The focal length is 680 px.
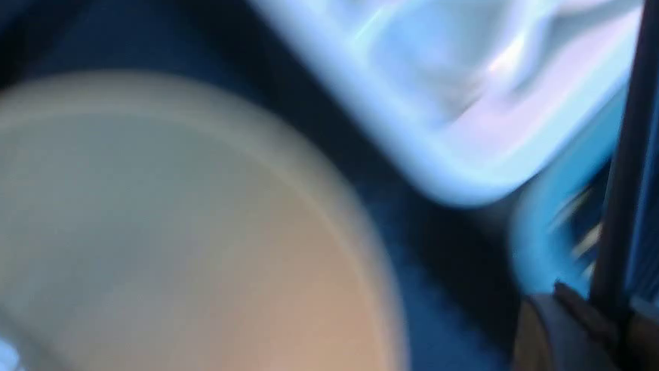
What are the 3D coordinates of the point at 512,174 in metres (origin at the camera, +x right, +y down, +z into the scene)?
(0.071, -0.004, 0.267)

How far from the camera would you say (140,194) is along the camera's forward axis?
1.021ft

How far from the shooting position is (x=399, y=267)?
348 mm

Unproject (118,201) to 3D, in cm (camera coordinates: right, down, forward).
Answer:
(-9.5, 0.7, 31.0)

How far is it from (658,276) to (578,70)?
156mm

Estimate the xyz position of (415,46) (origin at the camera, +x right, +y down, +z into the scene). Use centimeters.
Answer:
(3.5, -5.6, 27.4)

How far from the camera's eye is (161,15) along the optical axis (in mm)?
320

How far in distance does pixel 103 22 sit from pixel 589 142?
0.724 feet

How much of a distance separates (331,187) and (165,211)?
0.082m

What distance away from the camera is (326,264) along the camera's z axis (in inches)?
12.32

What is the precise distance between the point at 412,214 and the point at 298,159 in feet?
0.213

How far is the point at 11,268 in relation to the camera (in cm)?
30.5

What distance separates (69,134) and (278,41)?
10.5 cm

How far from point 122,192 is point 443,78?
151mm

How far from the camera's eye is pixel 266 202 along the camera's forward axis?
31.5cm

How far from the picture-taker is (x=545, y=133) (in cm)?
26.9

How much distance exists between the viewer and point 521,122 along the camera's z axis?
0.889ft

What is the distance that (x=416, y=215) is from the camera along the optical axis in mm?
349
